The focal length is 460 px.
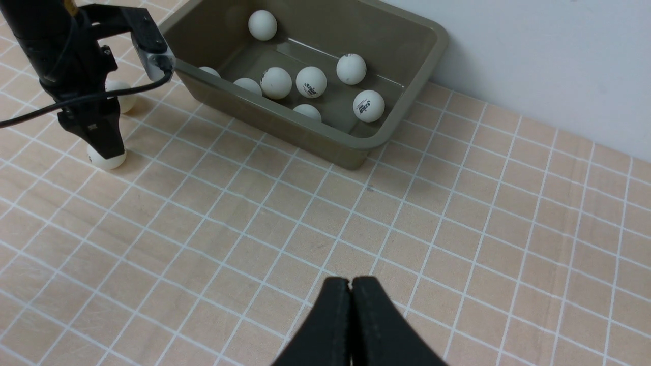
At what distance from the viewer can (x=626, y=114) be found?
55.4cm

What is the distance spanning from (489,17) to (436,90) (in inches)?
4.74

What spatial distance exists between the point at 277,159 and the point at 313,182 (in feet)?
0.179

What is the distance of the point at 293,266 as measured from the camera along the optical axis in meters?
0.484

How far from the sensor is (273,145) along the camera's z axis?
0.568m

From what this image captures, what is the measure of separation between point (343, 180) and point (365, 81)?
169 mm

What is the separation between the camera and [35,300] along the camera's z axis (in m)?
0.451

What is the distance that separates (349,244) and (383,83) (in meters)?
0.253

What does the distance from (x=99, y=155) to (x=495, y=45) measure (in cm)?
47.8

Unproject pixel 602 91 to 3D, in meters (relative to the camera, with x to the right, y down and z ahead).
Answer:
(0.314, -0.117, 0.545)

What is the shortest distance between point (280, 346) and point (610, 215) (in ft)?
1.320

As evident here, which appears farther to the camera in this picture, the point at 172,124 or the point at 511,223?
the point at 172,124

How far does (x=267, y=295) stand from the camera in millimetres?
465

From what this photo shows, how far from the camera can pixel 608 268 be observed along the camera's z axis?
0.501 metres

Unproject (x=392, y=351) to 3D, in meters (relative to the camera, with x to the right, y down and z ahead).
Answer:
(0.010, 0.028, 0.080)

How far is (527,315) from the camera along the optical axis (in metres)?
0.468

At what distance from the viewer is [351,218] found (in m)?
0.519

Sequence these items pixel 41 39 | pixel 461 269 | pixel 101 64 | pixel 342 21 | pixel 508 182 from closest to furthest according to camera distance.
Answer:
1. pixel 41 39
2. pixel 101 64
3. pixel 461 269
4. pixel 508 182
5. pixel 342 21

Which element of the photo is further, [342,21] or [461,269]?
[342,21]

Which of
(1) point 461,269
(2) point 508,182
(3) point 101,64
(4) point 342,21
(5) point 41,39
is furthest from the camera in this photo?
(4) point 342,21

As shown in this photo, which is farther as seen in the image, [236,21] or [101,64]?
[236,21]

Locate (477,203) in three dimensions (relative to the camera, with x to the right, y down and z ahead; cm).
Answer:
(16.6, 1.4, 53.8)

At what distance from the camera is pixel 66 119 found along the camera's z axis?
43.2cm
